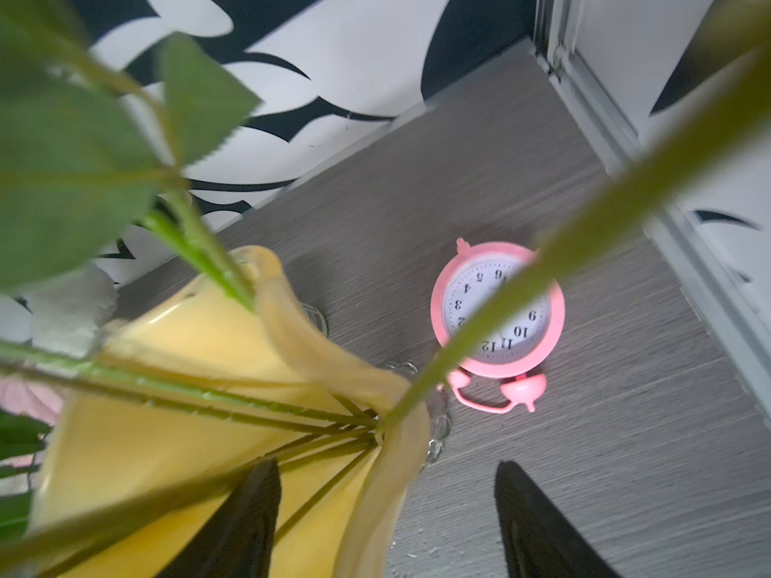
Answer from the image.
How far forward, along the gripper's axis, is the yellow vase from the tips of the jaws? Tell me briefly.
That'd be 23mm.

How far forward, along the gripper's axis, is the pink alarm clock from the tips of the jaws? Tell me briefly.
That'd be 199mm.

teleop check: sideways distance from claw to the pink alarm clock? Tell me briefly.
I'd say 70mm right.

